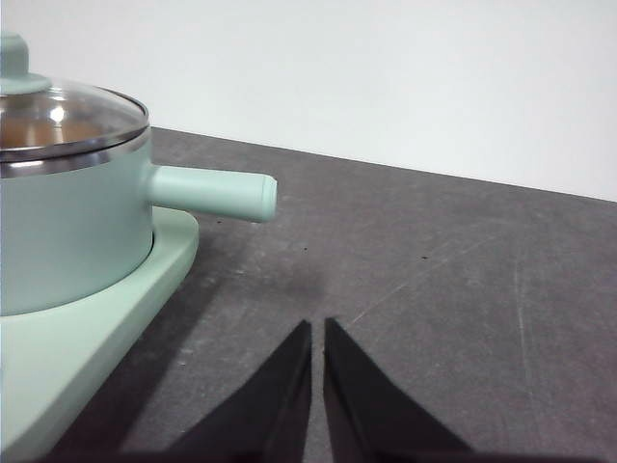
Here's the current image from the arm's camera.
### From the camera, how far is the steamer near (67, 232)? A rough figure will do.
23 centimeters from the camera.

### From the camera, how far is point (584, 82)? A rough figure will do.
62 centimeters from the camera.

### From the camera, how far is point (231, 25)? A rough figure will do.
65 centimeters from the camera.

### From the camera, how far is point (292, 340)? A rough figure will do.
11 centimeters from the camera.

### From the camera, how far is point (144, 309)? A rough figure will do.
27 centimeters from the camera.

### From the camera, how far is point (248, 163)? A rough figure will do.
65 centimeters from the camera.

